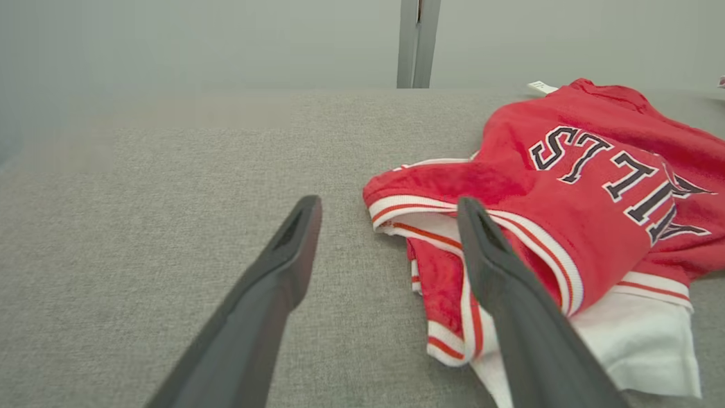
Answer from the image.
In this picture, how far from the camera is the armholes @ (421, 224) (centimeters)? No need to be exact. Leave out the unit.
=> 21
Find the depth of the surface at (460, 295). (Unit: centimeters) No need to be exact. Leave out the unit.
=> 17
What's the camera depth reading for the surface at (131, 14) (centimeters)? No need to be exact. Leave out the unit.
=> 62
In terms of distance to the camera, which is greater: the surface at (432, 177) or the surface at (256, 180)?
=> surface at (256, 180)
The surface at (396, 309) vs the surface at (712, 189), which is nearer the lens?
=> surface at (396, 309)
